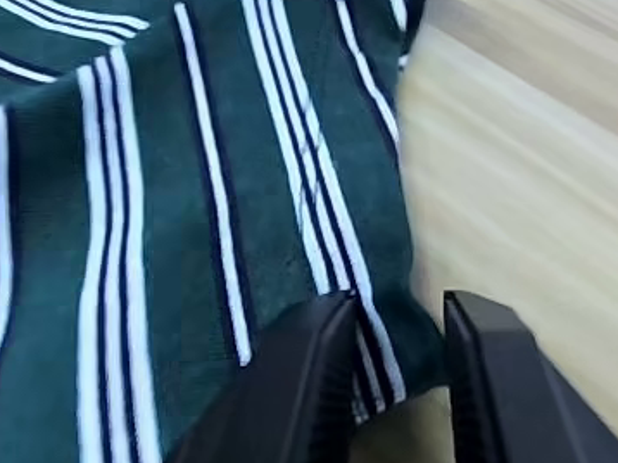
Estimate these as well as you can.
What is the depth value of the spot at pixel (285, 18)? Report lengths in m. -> Around 0.140 m
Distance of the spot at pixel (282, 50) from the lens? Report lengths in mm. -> Around 137 mm
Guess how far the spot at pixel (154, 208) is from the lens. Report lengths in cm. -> Around 11.9 cm
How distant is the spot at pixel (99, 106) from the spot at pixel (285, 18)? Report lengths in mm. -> Around 50 mm
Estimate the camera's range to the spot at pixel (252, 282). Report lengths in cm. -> Around 10.8 cm
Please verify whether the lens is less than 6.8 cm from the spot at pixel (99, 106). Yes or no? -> No
